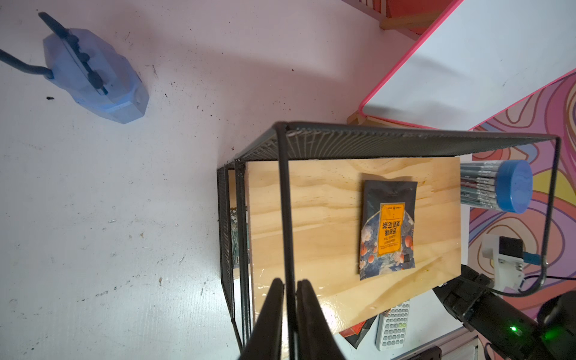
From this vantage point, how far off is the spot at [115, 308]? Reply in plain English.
It's 24.6cm away.
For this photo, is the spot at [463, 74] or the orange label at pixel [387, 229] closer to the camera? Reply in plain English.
The orange label at pixel [387, 229] is nearer.
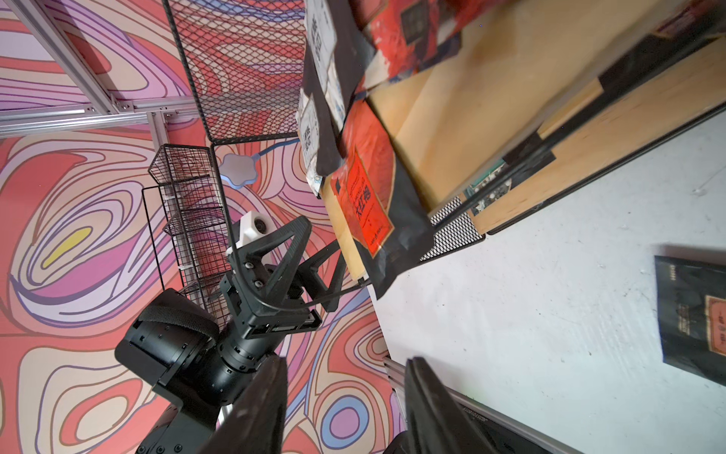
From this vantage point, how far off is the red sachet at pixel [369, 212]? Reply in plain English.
It's 15.0cm away.
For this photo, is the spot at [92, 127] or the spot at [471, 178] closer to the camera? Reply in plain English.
The spot at [471, 178] is nearer.
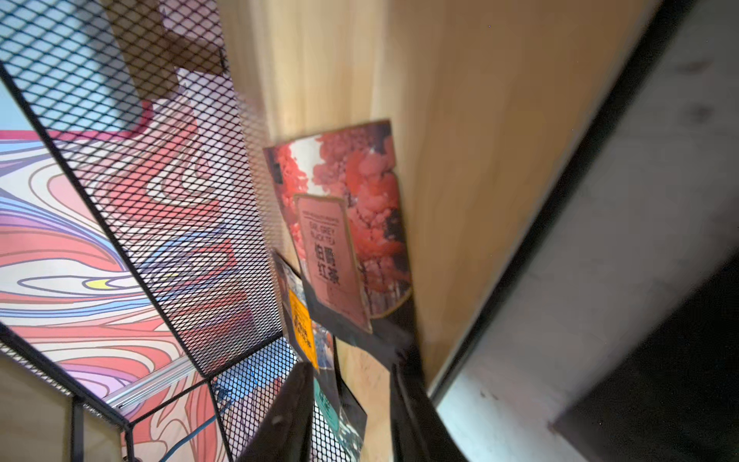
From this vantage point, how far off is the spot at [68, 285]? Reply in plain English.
It's 44.2cm away.
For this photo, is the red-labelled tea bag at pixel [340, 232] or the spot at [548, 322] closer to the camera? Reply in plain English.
The spot at [548, 322] is nearer.
